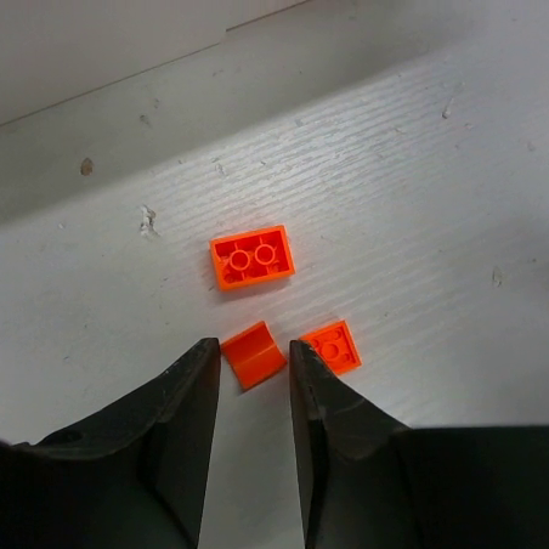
Need the left-right offset of the small orange plastic brick located at column 250, row 258 wrt the fingertips. Give it in metres. Format: JSON Positive means right. -> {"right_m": -0.003}
How far is the small orange plastic brick located at column 250, row 258 in front of your fingers, counting only the gripper's forward direction in metres? Format: JSON -> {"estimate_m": 0.024}
